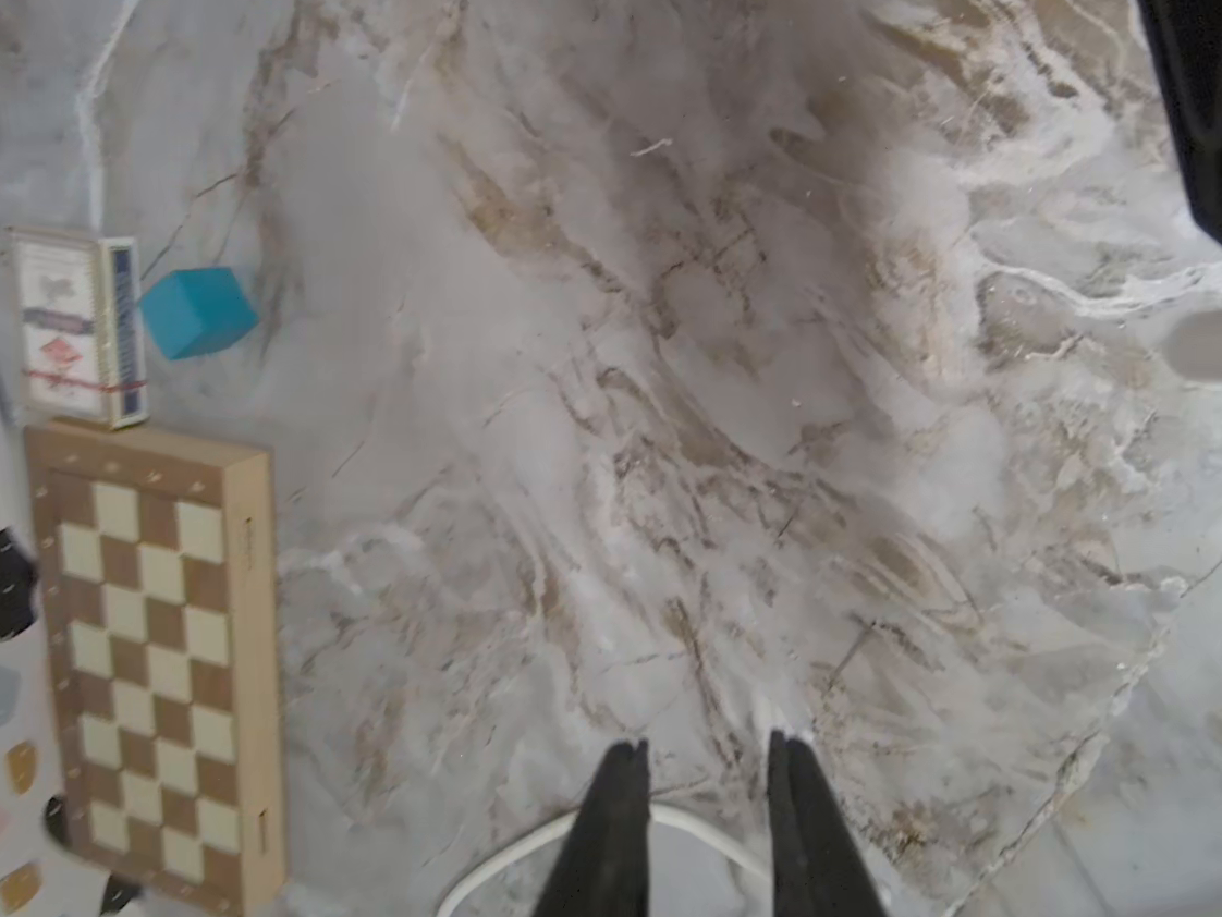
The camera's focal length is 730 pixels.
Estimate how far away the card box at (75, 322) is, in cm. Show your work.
Actual size ≈ 8.7 cm
Edge pixels: (68, 232), (84, 421)
Apparent size = √((84 - 68)² + (421 - 232)²) = 190 px
Depth = focal length · actual size / apparent size = 730 · 8.7 / 190 = 33.4 cm
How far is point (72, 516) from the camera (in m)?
0.360
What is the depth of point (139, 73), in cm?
34.4
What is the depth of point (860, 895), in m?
0.068
